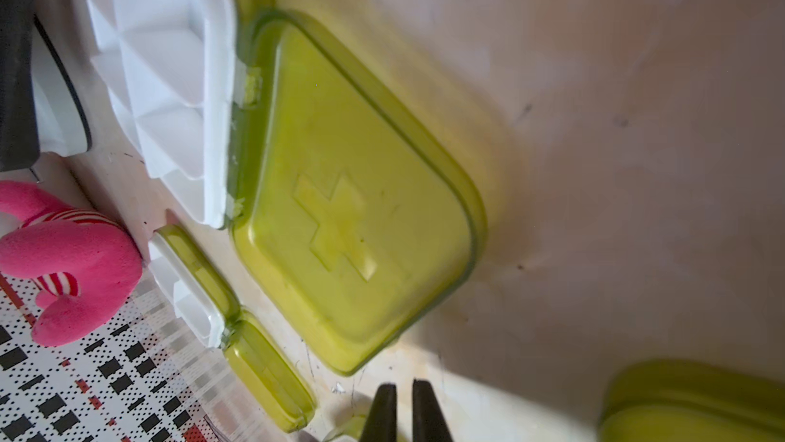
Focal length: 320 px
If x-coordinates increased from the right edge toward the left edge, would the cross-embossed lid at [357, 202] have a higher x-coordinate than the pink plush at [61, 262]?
no
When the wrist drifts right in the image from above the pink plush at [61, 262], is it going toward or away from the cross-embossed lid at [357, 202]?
toward
